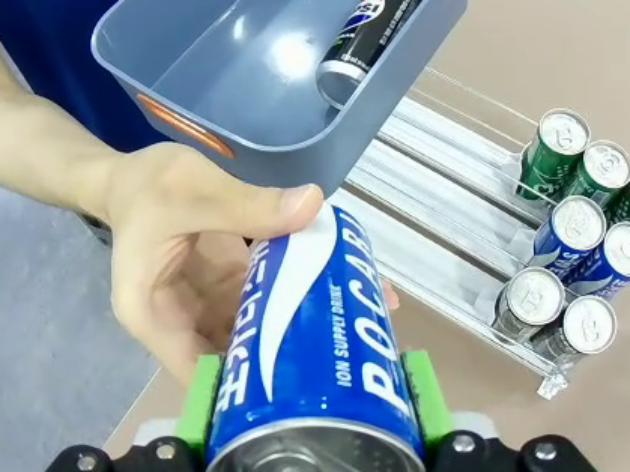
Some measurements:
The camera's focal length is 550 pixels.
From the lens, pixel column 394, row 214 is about 620 millimeters away.
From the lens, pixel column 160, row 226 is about 210 millimeters away.
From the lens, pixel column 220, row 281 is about 249 millimeters away.
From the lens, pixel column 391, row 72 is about 346 millimeters away.
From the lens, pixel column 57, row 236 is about 1694 millimeters away.
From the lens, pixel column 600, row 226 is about 440 millimeters away.
